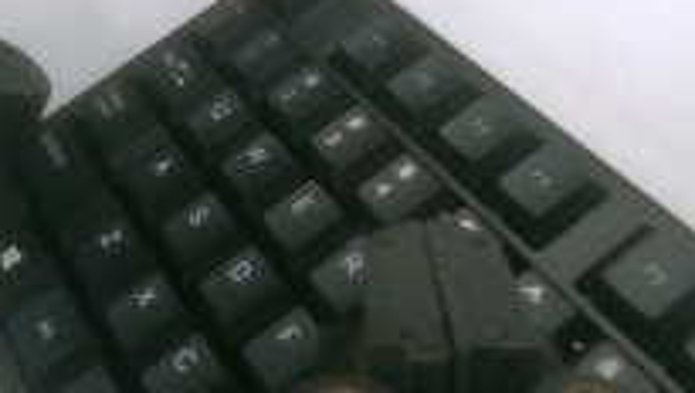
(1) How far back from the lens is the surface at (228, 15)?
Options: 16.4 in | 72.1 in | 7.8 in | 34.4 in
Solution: 7.8 in
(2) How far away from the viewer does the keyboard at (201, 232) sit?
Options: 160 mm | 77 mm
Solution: 160 mm
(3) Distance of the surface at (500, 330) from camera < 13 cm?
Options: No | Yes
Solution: Yes
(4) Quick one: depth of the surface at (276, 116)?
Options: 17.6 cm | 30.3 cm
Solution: 17.6 cm
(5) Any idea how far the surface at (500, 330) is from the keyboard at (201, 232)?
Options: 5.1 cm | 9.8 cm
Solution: 9.8 cm
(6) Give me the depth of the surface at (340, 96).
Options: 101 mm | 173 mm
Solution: 173 mm
